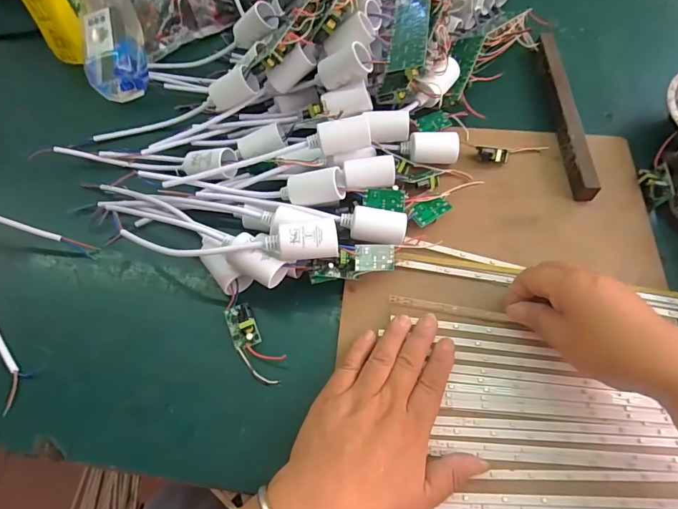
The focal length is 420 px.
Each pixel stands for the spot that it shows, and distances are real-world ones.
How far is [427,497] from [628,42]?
0.541 metres

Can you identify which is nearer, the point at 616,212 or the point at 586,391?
the point at 586,391

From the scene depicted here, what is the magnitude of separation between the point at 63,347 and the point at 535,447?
368 millimetres

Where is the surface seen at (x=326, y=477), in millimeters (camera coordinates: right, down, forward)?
(-7, 131, 246)

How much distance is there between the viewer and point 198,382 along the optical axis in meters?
0.322

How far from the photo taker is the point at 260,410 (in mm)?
313

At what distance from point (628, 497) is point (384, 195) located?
0.273 metres

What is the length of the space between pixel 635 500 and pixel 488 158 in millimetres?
289

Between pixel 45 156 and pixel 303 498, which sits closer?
pixel 303 498

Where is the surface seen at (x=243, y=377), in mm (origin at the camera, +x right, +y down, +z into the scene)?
(-74, 94, 321)

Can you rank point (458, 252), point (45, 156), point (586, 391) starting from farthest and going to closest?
point (45, 156) → point (458, 252) → point (586, 391)

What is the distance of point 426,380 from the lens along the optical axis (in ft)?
0.986

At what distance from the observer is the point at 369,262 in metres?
0.334

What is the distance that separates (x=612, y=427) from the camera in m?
0.296

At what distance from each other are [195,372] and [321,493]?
0.141 metres

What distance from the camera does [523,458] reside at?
28.9 cm

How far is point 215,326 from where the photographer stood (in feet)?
1.119

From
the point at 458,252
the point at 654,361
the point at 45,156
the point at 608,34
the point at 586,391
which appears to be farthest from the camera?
the point at 608,34

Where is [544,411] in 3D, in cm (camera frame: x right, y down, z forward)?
(14.8, 11.3, 30.2)

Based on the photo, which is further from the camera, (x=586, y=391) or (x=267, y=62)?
(x=267, y=62)

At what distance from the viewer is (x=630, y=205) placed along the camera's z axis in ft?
1.253

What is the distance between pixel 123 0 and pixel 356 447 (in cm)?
53.1

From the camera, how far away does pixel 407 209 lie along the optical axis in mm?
366
